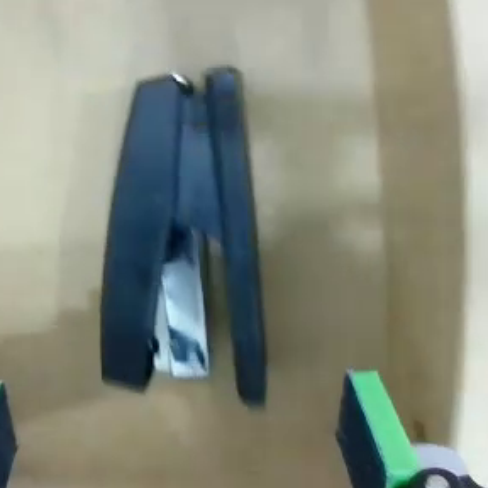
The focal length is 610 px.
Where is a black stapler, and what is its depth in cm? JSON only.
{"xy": [183, 187], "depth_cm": 20.4}
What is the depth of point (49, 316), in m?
0.245
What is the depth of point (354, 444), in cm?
12.1
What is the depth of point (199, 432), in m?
0.250
